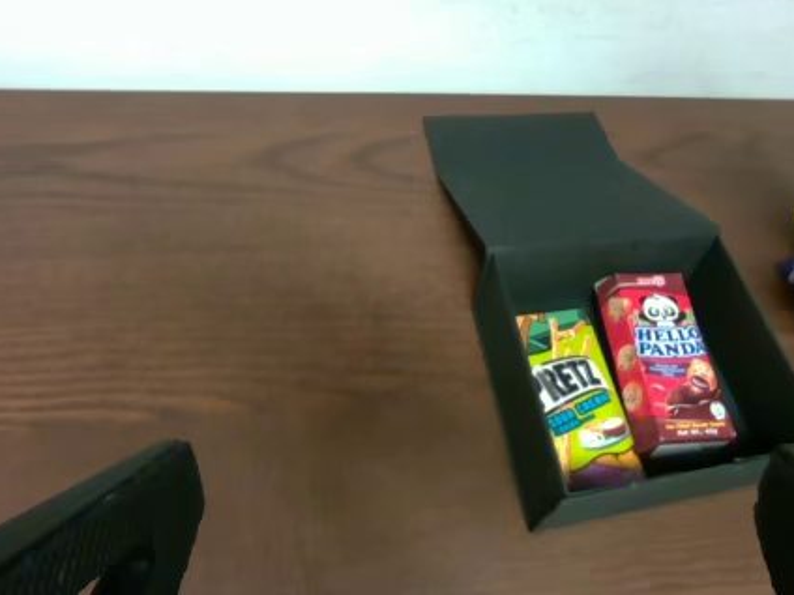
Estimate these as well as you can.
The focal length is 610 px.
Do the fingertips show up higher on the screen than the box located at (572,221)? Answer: No.
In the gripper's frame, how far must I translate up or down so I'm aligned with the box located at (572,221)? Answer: Shift 11.8 cm down.
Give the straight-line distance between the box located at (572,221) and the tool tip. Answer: 41.4 cm, roughly.
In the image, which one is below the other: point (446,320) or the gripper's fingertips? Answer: The gripper's fingertips appear below point (446,320) in the image.
